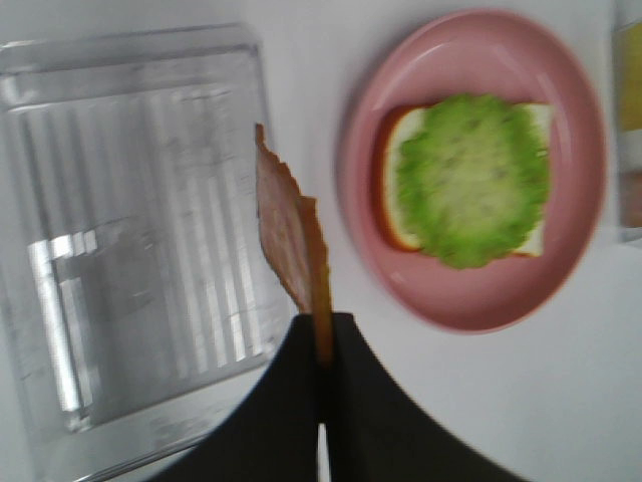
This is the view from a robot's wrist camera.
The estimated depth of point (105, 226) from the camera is 10.8 in.
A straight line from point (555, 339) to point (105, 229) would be 13.7 in long.
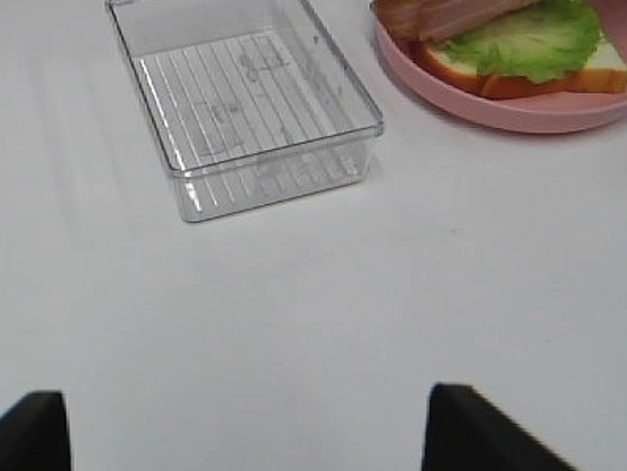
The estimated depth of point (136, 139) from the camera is 20.3 in.
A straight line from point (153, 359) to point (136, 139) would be 6.8 in long.
